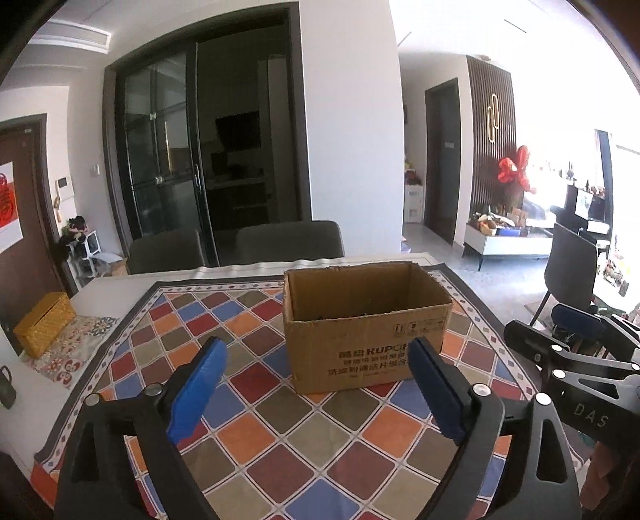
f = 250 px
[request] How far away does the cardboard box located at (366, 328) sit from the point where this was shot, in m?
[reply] 0.292
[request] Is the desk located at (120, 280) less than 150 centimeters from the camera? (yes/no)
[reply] yes
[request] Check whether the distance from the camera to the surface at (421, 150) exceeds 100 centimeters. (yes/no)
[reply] yes
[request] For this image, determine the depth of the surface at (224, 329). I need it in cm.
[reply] 50.6
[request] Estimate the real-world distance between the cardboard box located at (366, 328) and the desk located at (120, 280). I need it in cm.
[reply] 96.6
